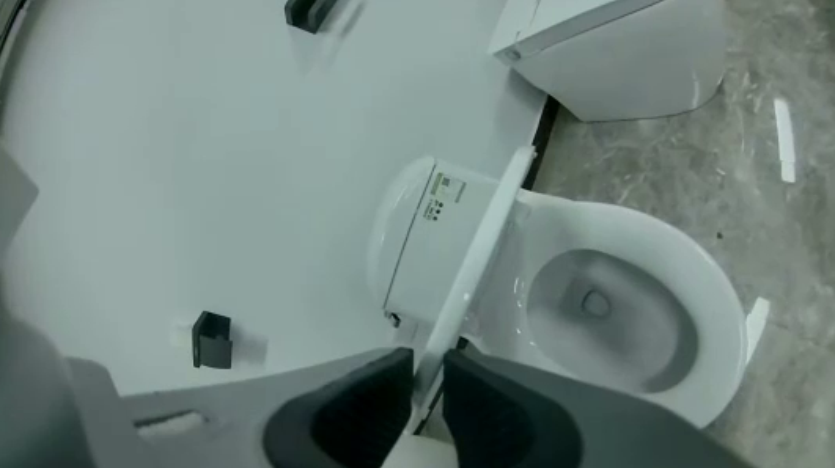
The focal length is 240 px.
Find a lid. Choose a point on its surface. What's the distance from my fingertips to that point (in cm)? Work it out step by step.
Where the fingertips would meet: pixel (412, 344), depth ≈ 10.7 cm
Lid: pixel (397, 212), depth ≈ 51.6 cm
Ahead = object depth - fingertip depth = 51.6 - 10.7 = 40.9 cm
Right of the fingertips ≈ -5.9 cm
Down from the fingertips ≈ -9.7 cm
Distance = √(ahead² + right² + down²) = √(40.9² + (-5.9)² + (-9.7)²) = 42.4 cm
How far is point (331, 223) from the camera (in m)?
0.74
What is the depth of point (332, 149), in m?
0.69
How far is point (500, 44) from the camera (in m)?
0.62
